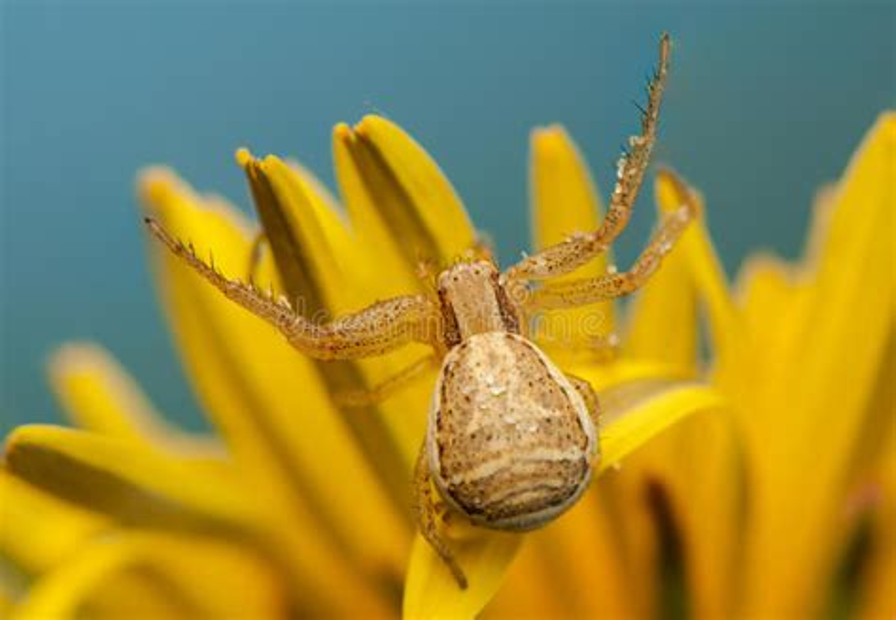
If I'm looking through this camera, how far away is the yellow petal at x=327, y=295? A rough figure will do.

approx. 6 cm

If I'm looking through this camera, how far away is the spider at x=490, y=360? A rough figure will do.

approx. 6 cm

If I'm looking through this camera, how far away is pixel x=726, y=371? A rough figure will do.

approx. 7 cm

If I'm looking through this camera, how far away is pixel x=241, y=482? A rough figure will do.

approx. 7 cm

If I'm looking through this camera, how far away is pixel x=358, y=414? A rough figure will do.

approx. 6 cm

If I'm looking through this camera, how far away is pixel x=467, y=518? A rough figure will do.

approx. 6 cm

